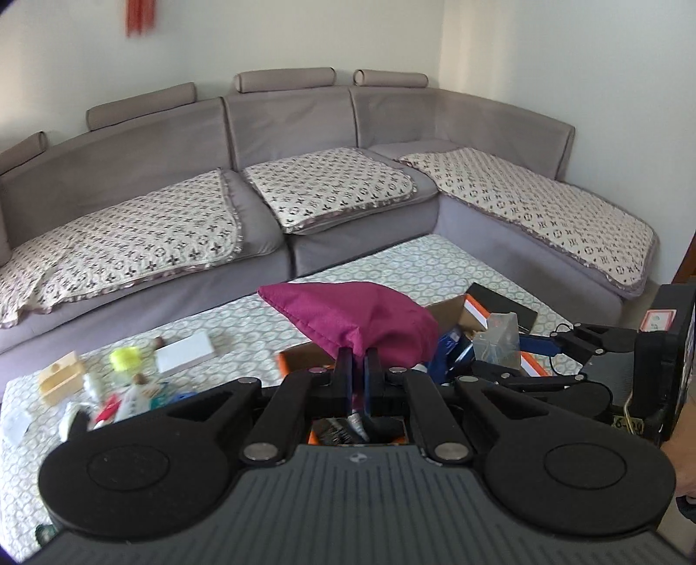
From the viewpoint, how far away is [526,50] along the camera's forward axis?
1394 millimetres

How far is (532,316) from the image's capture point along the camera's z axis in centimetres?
57.7

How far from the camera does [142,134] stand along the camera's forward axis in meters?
1.122

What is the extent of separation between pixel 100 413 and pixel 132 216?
2.967 feet

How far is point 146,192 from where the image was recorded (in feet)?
3.919

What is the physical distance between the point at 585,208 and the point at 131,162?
6.833 feet

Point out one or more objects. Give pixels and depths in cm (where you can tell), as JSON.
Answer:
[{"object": "cardboard box", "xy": [300, 361]}, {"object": "white box", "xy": [184, 351], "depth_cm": 46.3}, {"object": "magenta drawstring pouch", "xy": [361, 317], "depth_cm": 14.7}, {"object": "wooden block", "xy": [61, 377]}]

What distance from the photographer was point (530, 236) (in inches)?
43.37

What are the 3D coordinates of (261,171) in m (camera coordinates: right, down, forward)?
(-0.424, -0.462, 1.316)

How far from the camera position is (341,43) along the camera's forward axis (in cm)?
150.7

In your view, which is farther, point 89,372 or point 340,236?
point 340,236

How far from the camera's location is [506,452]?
5.5 cm

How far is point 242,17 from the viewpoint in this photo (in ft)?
3.744

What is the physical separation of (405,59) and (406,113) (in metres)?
0.400

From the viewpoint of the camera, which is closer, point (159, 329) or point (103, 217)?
point (159, 329)

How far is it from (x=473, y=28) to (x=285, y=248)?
1935mm

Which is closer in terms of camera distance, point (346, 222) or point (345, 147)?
point (346, 222)

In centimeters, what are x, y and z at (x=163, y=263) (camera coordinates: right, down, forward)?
(-55.1, -4.3, 80.1)
